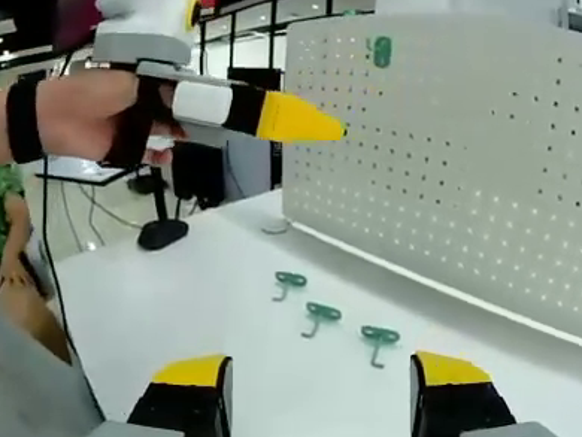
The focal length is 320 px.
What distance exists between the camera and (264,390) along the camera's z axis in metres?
0.270

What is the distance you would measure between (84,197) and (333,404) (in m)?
3.486

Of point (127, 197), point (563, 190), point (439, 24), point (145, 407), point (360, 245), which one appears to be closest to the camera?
point (145, 407)

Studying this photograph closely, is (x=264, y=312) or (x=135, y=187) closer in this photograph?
(x=264, y=312)

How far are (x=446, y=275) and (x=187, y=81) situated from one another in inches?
15.60

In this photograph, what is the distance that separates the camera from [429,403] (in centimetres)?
6.8

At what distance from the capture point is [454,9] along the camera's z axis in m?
1.960

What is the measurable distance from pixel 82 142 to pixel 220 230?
404mm

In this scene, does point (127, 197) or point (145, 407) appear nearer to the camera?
point (145, 407)

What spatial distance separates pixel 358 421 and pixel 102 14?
38.1 cm

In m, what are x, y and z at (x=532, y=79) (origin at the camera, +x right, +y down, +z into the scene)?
(0.260, -0.153, 0.245)

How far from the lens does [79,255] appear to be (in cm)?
46.9

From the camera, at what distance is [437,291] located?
406mm

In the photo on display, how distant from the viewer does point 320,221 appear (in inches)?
21.52

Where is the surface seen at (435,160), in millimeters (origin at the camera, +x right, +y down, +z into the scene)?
(182, -74, 366)

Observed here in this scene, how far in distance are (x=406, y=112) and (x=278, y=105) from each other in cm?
27.7

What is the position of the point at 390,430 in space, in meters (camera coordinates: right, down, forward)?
(0.082, 0.188, 0.221)

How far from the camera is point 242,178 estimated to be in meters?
2.574

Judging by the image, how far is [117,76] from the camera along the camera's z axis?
165mm

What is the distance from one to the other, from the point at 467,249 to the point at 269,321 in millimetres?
269

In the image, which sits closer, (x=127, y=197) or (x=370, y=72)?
(x=370, y=72)

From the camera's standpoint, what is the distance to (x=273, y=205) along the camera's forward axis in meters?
0.697

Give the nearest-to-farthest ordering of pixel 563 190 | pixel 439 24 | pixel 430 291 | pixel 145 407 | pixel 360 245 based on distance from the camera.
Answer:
pixel 145 407 < pixel 563 190 < pixel 439 24 < pixel 430 291 < pixel 360 245
